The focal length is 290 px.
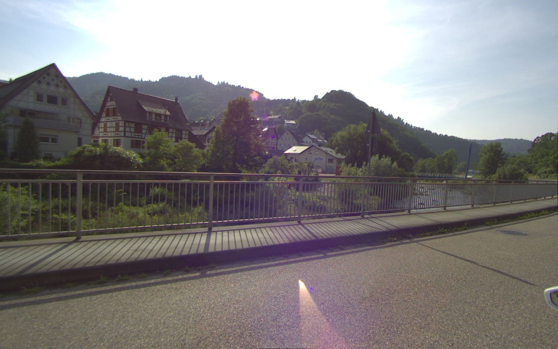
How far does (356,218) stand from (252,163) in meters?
33.1

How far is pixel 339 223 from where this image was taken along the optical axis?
24.8ft

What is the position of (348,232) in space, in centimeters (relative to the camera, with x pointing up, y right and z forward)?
(-125, 158, 670)

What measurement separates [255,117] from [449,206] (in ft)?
104

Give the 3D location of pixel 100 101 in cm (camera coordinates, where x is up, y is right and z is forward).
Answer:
(1279, -3192, 5068)

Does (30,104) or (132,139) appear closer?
(30,104)

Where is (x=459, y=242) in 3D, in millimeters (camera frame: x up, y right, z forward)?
(-1494, 4224, 6760)

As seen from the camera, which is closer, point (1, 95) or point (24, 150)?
point (24, 150)

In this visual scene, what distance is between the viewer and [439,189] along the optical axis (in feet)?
36.9

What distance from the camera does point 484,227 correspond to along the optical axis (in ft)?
28.8

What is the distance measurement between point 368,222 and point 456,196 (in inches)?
264

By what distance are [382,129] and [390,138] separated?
4290 mm

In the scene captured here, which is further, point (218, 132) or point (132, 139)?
point (132, 139)

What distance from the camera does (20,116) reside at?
109 feet

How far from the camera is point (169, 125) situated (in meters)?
54.4

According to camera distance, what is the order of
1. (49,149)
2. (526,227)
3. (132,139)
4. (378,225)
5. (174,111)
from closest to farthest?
(378,225) < (526,227) < (49,149) < (132,139) < (174,111)

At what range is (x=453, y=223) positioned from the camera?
8.96m

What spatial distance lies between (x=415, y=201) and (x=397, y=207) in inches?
41.7

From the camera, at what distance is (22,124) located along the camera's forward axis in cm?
3155

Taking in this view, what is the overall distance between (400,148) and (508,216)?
6870 cm

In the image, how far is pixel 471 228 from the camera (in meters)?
8.54

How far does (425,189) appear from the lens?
35.1 feet

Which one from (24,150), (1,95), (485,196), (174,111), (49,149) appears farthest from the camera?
(174,111)
